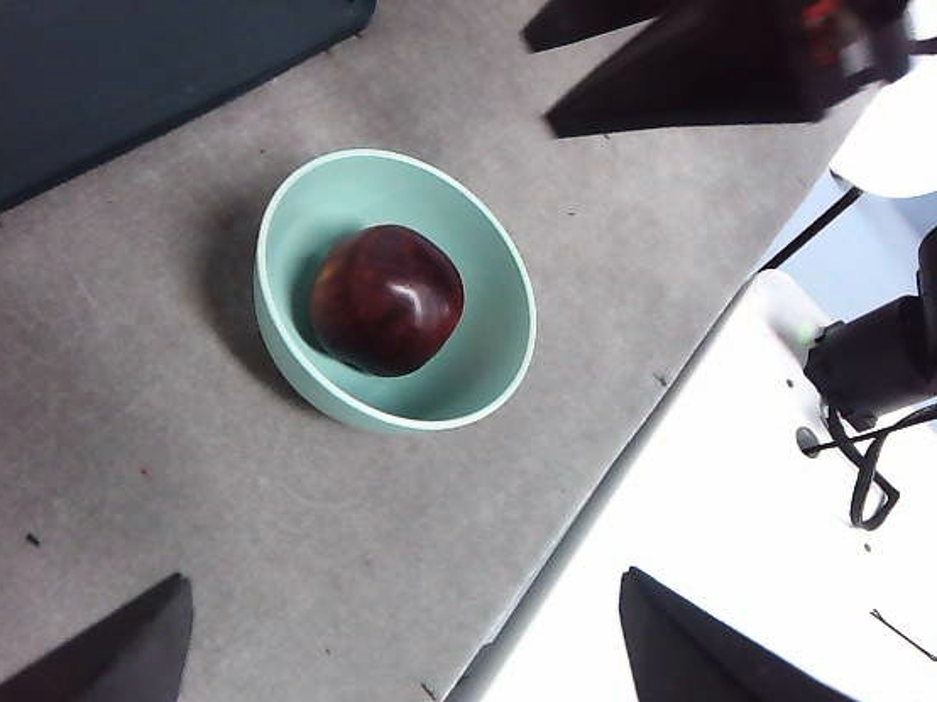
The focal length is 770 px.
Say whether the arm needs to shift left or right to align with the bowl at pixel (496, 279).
right
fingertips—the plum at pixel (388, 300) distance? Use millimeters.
187 mm
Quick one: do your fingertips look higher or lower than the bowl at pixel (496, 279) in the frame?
lower
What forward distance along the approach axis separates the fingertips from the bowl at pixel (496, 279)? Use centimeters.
23.1 cm
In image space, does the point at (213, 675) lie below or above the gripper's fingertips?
below
